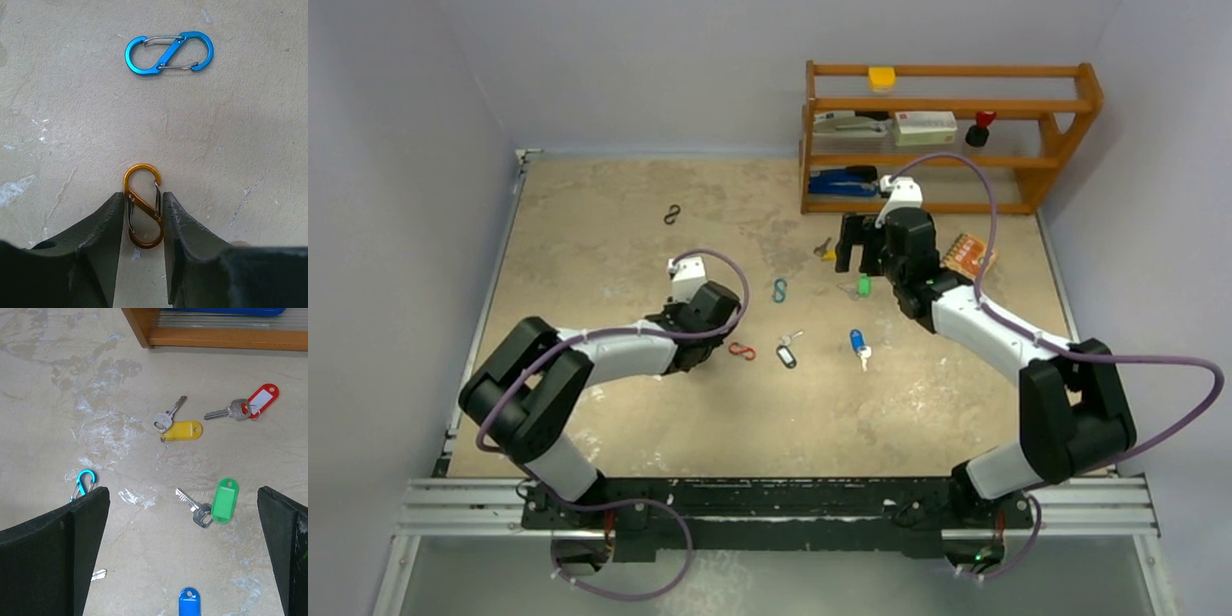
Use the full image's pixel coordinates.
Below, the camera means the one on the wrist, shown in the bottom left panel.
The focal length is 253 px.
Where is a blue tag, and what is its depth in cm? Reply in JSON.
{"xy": [189, 602], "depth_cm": 25.9}
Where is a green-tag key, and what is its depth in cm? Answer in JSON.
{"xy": [215, 502], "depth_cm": 27.0}
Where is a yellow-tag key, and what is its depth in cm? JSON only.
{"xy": [179, 428], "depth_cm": 29.2}
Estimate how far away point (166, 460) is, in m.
0.291
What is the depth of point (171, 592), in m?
0.266
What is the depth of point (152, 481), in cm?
28.9
